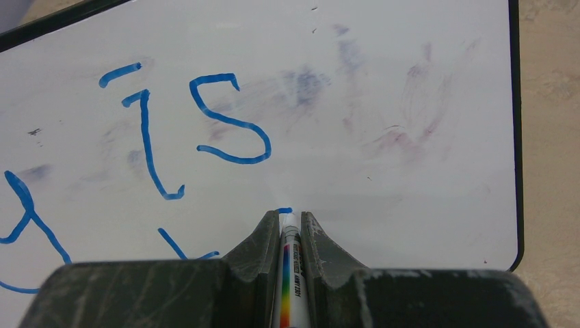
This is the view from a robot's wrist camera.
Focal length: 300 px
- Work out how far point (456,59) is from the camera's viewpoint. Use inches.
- 6.5 inches
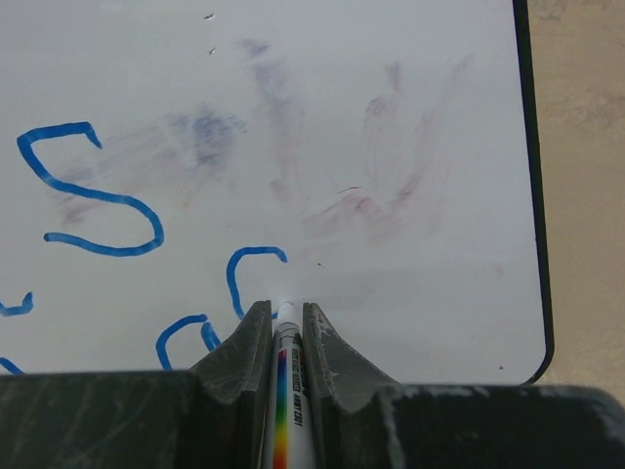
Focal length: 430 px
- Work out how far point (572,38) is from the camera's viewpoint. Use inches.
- 14.3 inches
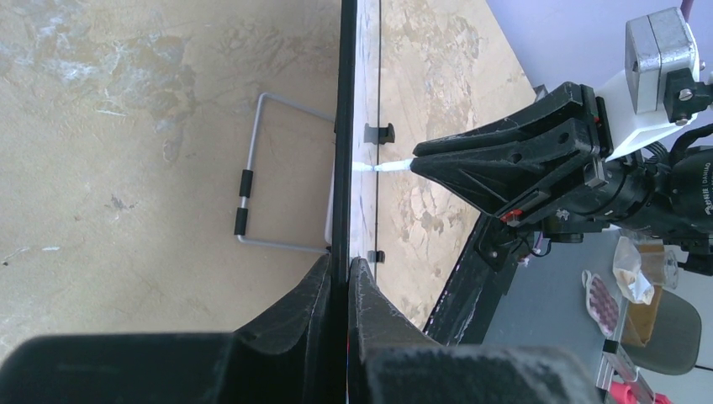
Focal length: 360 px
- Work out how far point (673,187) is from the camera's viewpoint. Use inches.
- 9.4 inches
